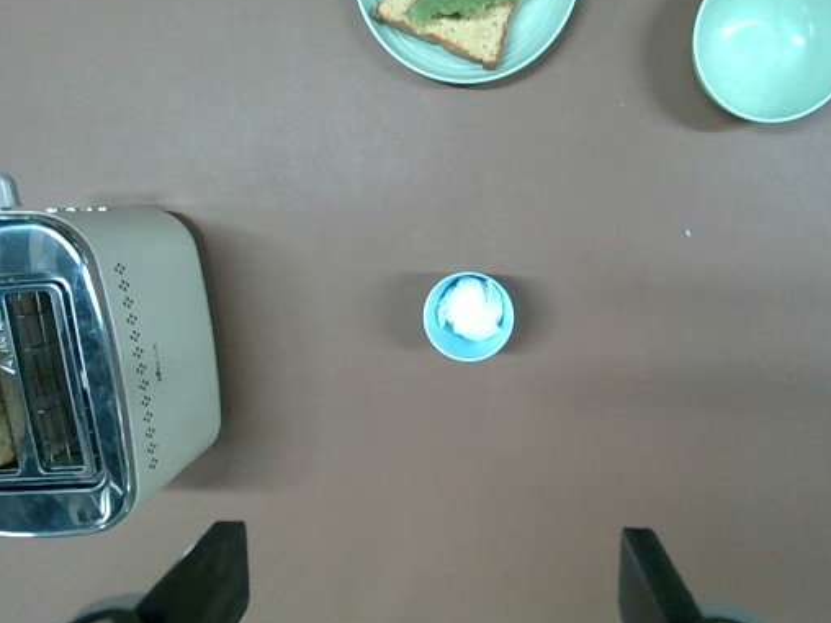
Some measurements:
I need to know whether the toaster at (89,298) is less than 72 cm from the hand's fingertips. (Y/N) Y.
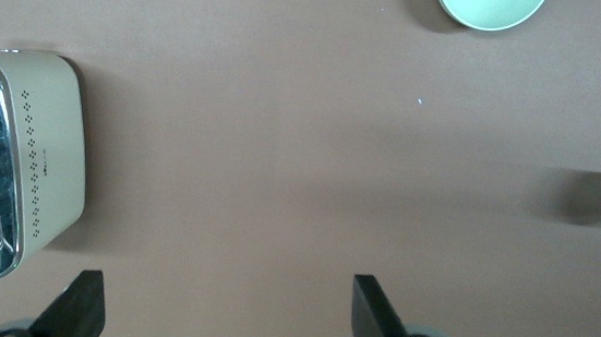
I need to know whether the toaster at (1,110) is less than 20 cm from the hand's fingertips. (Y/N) N.
